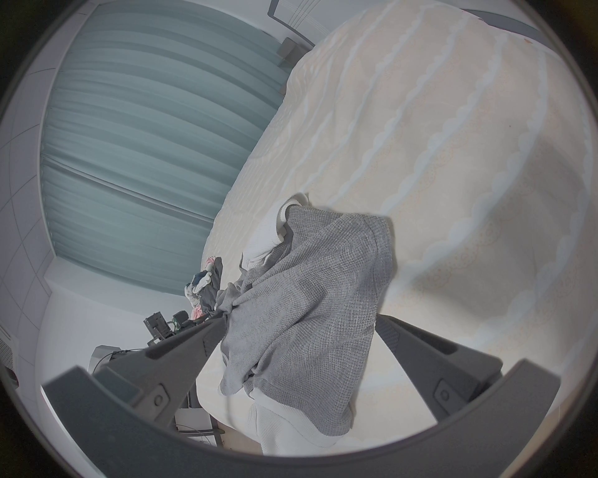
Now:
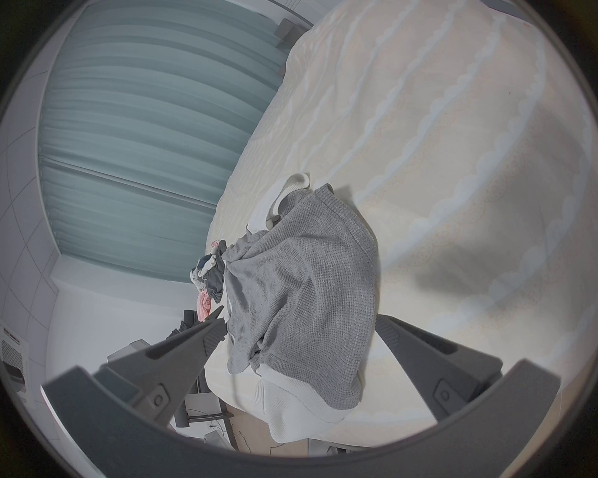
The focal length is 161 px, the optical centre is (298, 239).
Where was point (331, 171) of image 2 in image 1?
[328, 202]
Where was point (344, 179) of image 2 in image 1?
[340, 212]
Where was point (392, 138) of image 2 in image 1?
[389, 173]
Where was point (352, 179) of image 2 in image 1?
[348, 213]
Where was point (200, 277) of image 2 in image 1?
[194, 294]
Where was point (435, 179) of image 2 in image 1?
[431, 220]
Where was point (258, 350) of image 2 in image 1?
[252, 374]
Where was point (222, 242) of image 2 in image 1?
[218, 259]
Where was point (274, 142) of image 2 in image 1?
[272, 163]
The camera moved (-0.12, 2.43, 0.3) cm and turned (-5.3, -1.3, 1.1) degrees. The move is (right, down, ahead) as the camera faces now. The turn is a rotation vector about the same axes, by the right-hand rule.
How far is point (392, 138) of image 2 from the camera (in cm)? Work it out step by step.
Same point in image 1: (389, 173)
Lens distortion: too large to triangulate
Estimated depth: about 15.4 cm
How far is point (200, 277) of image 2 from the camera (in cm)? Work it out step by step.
Same point in image 1: (194, 294)
Lens distortion: too large to triangulate
Estimated depth: about 72.4 cm
